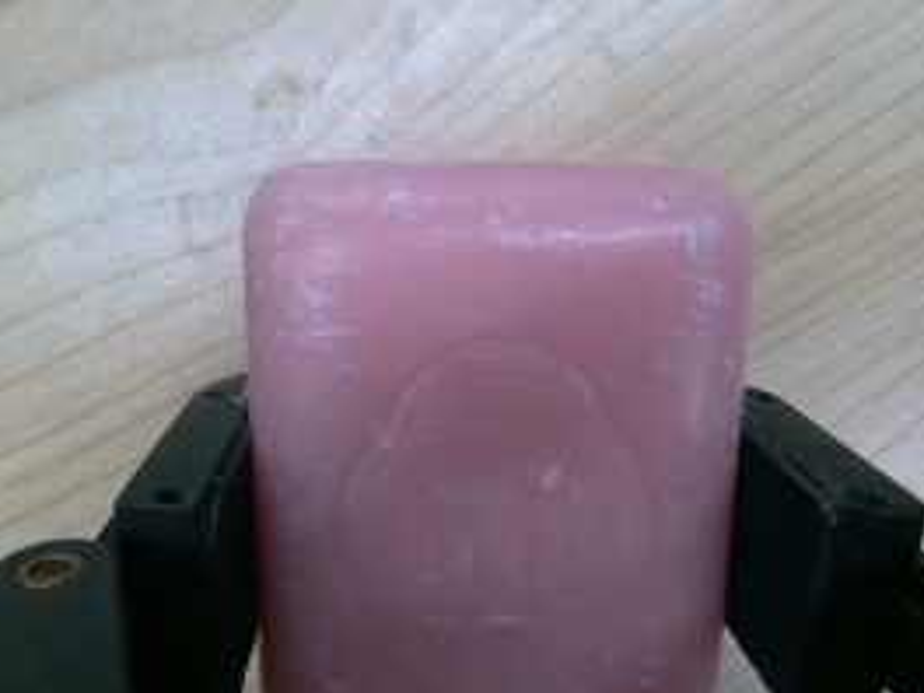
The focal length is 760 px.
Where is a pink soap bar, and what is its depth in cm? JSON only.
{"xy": [498, 306], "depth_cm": 7.6}
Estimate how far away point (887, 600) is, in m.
0.07
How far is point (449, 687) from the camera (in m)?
0.09
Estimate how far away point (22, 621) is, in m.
0.06
